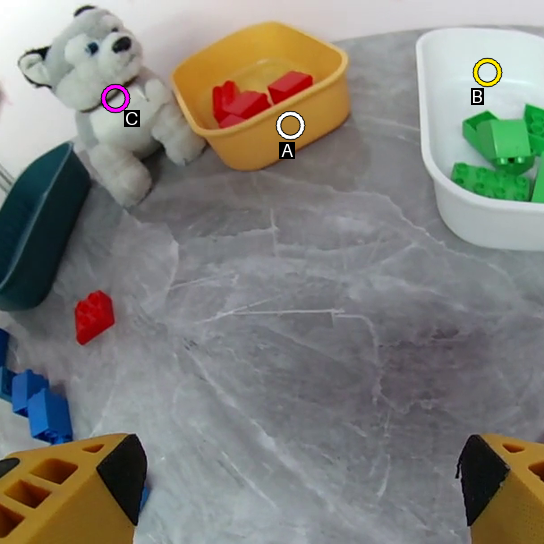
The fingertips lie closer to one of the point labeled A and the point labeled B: the point labeled A.
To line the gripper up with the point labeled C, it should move 0.19 metres left and 0.10 metres up.
